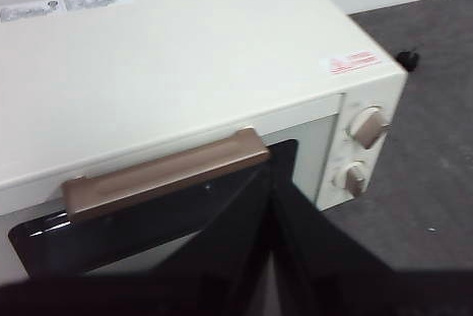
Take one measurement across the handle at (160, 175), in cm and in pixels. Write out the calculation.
Real size ≈ 13.2 cm
Edge pixels: (65, 203), (264, 145)
Size in the image = √((264 − 65)² + (203 − 145)²) = 207 px
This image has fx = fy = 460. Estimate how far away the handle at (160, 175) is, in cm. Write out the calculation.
Distance from the camera = focal length × real size / size in the image = 460 × 13.2 / 207 = 29.3 cm
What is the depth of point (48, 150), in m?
0.295
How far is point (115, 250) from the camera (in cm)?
37.4
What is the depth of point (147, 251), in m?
0.397
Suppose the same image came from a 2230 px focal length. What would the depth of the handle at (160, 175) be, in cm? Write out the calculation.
Distance from the camera = focal length × real size / size in the image = 2230 × 13.2 / 207 = 142.2 cm
